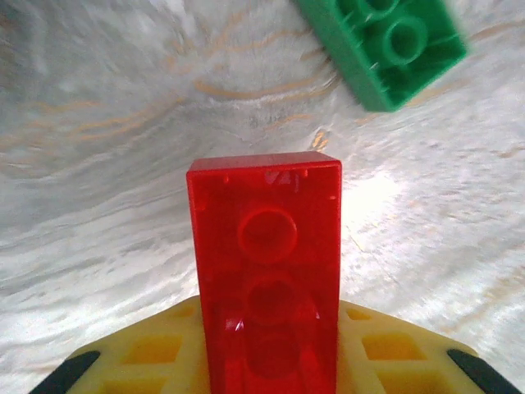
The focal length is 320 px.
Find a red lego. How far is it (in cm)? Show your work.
Pixel: (267, 209)
Opposite edges: (198, 272), (339, 272)
Apparent span = 339 - 198 = 141 px
Real span: about 3.1 cm
Depth = focal length * real span / apparent span = 320 * 3.1 / 141 = 7.0 cm
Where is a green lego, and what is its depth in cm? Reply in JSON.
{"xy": [390, 47], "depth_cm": 10.1}
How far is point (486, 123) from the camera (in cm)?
13.4
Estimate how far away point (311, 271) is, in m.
0.072
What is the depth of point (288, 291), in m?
0.073
